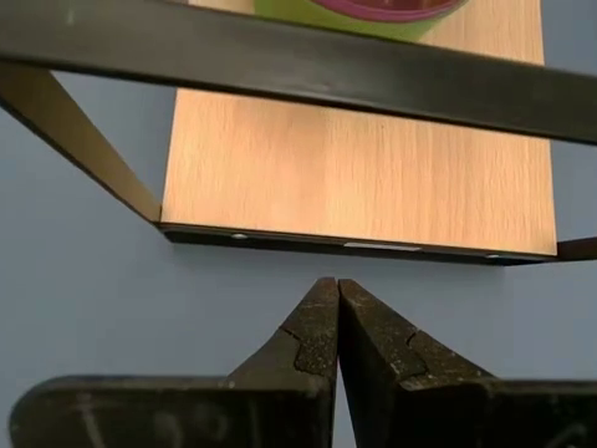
Q: Please state the horizontal and vertical adjustment that aligns the gripper's axis with the small green plastic bowl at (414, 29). (Unit: inches)
A: 2 inches to the right and 3 inches up.
Q: How far must you still advance to be level with the small green plastic bowl, in inches?
A: Around 4 inches forward.
